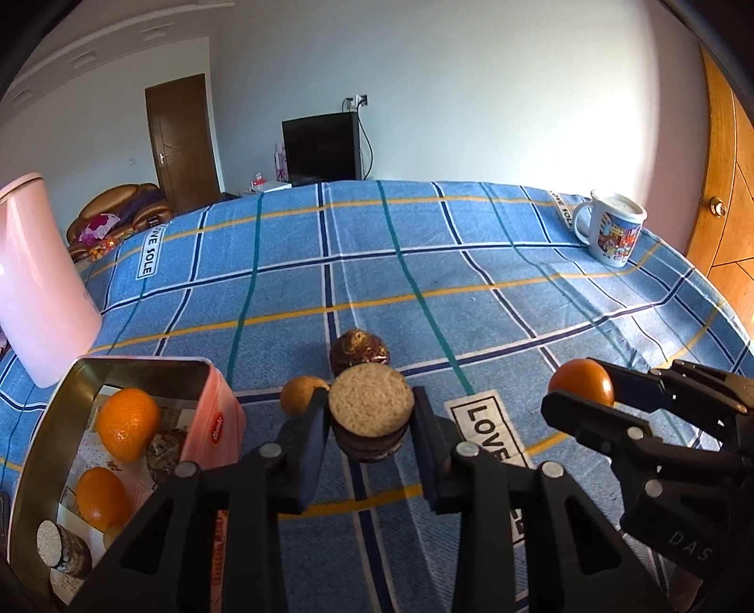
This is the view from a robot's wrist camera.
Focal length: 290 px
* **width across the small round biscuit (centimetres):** 3
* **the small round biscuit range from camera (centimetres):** 11
